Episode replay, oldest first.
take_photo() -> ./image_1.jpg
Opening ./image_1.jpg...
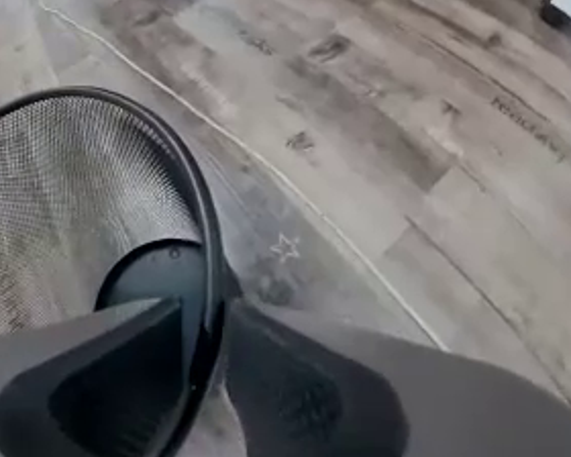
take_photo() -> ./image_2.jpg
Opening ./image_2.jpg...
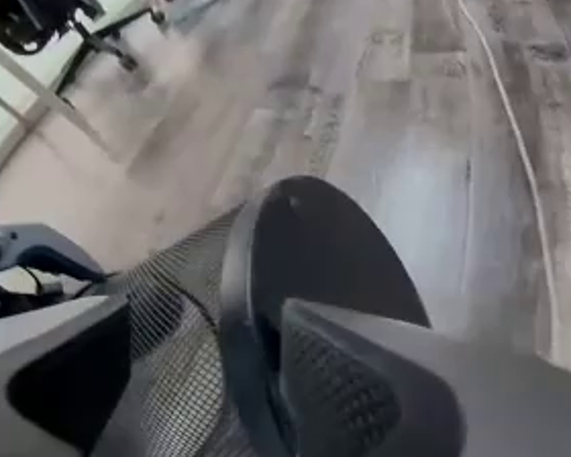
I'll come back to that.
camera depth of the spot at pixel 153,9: 43.0 inches
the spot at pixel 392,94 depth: 20.3 inches
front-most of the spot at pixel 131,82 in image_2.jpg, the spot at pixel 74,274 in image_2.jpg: the spot at pixel 74,274 in image_2.jpg
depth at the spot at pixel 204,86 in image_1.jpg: 18.7 inches
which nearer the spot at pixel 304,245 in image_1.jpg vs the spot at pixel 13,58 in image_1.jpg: the spot at pixel 304,245 in image_1.jpg
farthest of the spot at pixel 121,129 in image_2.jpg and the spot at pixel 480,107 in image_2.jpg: the spot at pixel 121,129 in image_2.jpg
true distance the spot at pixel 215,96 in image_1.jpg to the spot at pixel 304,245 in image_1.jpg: 11.1 inches
